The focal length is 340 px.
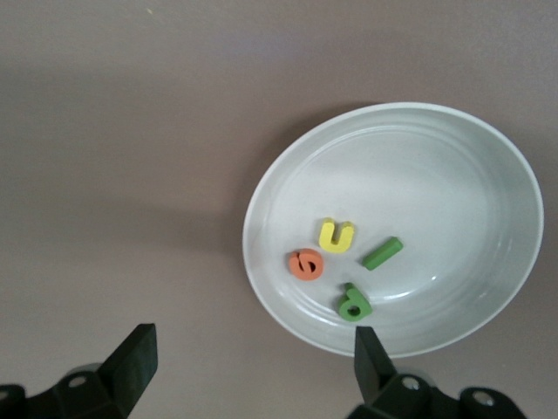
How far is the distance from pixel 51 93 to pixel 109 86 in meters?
0.042

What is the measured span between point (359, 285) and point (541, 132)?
0.531 feet

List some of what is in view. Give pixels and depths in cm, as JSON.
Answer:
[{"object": "beige plate", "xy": [453, 157], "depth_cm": 21.9}]

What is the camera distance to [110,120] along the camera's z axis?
0.231m

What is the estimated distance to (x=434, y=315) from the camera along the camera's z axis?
266 mm

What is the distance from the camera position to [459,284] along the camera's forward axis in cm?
25.6

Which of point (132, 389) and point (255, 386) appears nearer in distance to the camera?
point (132, 389)

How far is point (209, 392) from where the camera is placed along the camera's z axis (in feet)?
1.116

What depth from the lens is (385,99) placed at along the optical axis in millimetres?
214

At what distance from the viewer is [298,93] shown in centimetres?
21.6

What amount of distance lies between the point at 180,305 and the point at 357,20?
0.841 ft

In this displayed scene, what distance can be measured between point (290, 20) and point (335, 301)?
20.6cm

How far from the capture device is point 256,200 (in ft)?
0.718

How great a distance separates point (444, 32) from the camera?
196 mm

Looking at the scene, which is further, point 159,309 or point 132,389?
point 159,309

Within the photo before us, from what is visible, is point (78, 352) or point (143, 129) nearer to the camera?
point (143, 129)

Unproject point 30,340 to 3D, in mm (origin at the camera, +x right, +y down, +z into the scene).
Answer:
(-245, 126, 327)

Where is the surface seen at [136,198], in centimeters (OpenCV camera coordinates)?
(-11.0, -0.9, 25.5)
